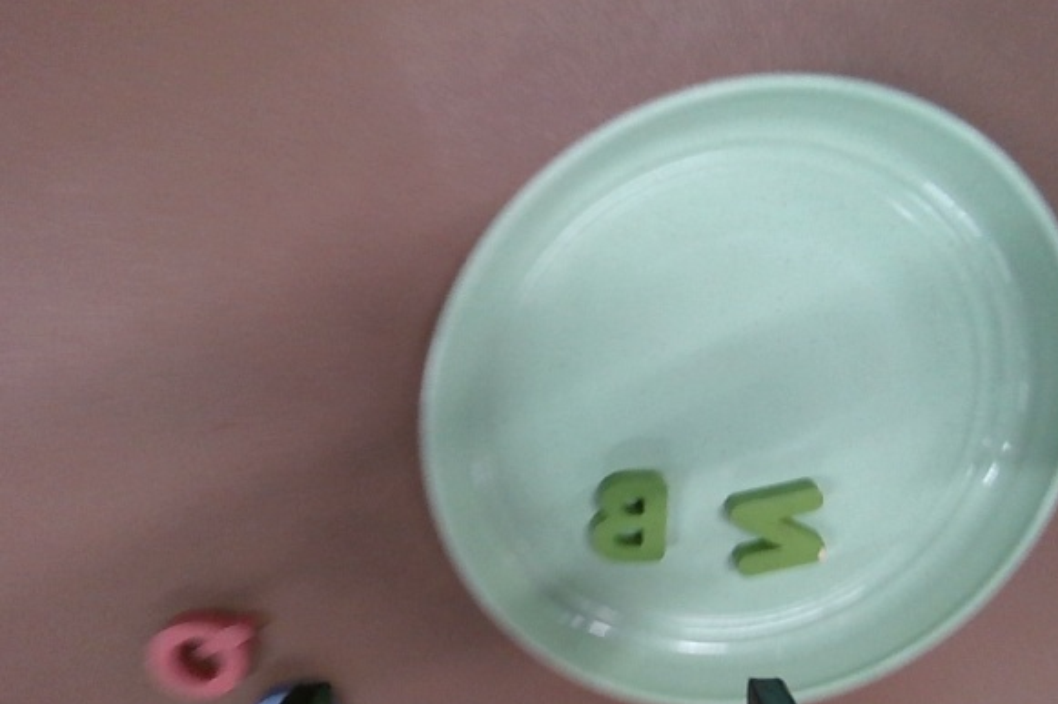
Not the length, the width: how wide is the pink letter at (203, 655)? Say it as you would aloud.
four centimetres
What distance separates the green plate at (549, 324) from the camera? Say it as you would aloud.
twenty-two centimetres
